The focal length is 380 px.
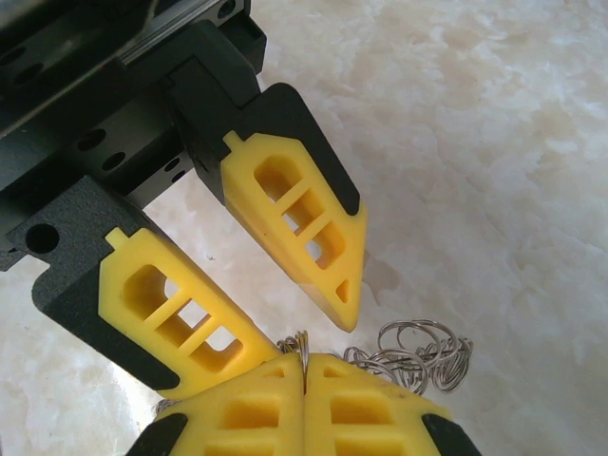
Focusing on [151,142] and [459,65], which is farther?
[459,65]

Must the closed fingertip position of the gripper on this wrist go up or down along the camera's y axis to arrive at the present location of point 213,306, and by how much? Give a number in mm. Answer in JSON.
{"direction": "up", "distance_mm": 18}

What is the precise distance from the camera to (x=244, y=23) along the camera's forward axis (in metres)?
0.11

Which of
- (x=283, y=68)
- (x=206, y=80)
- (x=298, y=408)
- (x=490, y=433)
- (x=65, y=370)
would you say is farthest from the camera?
(x=283, y=68)

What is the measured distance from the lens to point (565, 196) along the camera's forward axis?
301mm

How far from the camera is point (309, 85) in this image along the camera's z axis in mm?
370

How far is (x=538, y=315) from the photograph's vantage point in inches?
10.27

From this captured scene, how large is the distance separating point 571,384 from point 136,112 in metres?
0.29

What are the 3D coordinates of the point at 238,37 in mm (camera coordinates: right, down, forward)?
(-20, -60, 115)

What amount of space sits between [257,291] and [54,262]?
207 millimetres

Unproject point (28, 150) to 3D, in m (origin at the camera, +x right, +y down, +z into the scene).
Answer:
(-0.055, -0.016, 0.074)

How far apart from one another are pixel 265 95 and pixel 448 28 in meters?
0.39

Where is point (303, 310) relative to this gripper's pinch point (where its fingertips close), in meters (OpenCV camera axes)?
(-0.001, 0.021, 0.179)

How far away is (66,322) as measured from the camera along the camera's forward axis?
0.258ft

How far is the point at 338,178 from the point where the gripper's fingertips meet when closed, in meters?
0.05

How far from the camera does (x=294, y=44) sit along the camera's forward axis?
39.8 cm

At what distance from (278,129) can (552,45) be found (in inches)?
16.42

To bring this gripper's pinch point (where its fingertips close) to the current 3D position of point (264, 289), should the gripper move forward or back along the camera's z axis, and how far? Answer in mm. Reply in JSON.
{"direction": "forward", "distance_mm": 187}

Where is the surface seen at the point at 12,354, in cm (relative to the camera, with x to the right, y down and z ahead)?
(-21.2, 8.9, 26.9)

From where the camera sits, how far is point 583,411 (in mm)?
234

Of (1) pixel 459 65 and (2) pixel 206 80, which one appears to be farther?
(1) pixel 459 65

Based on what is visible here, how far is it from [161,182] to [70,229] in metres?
0.06

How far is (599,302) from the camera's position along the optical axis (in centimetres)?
26.2

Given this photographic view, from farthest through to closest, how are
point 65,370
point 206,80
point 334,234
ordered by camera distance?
point 65,370 > point 334,234 > point 206,80

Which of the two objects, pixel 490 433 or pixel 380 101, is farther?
pixel 380 101

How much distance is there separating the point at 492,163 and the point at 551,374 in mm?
170

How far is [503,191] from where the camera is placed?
306 millimetres
